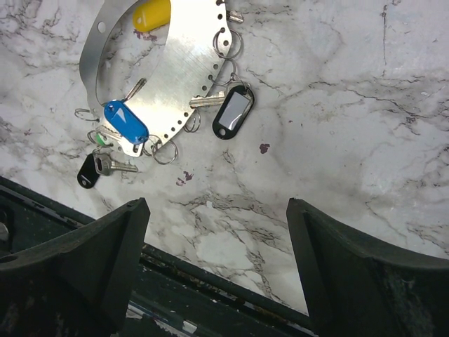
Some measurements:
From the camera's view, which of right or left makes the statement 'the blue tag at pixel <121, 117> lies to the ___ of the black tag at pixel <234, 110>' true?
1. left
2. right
1
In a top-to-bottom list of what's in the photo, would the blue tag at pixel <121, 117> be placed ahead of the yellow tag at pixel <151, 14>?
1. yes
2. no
2
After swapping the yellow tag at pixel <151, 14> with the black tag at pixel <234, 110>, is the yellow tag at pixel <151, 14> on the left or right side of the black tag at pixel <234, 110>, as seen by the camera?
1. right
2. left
1
